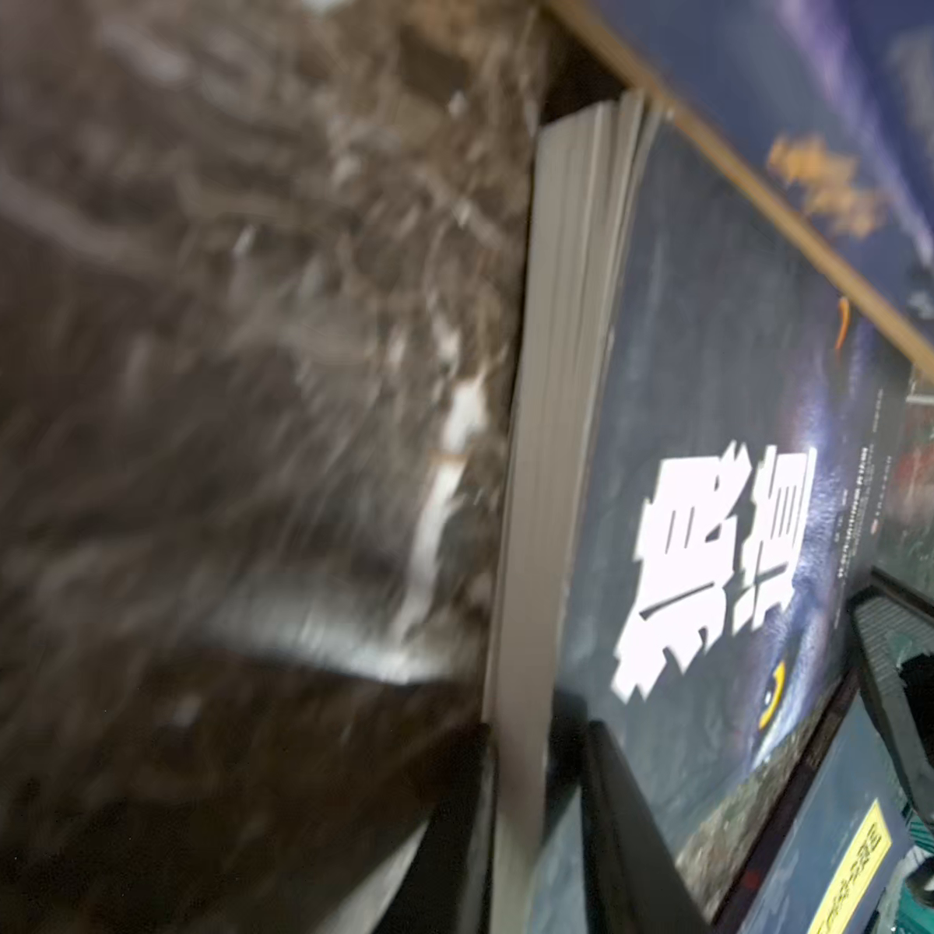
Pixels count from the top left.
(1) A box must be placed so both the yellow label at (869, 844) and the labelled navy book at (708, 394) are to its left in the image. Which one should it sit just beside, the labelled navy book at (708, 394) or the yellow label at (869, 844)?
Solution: the yellow label
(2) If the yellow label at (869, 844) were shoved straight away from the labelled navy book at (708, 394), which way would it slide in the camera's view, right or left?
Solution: right
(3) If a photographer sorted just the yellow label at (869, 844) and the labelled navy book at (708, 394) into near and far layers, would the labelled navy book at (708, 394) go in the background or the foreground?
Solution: the foreground
